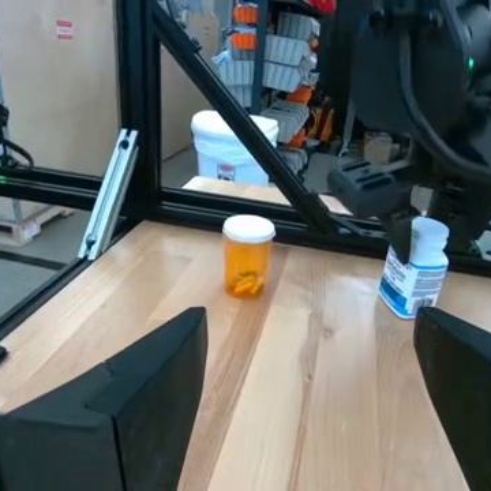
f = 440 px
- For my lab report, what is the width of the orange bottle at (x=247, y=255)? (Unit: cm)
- about 4.0 cm
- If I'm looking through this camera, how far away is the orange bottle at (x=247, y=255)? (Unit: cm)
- about 38.5 cm
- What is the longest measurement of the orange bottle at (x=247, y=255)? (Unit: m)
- about 0.076 m
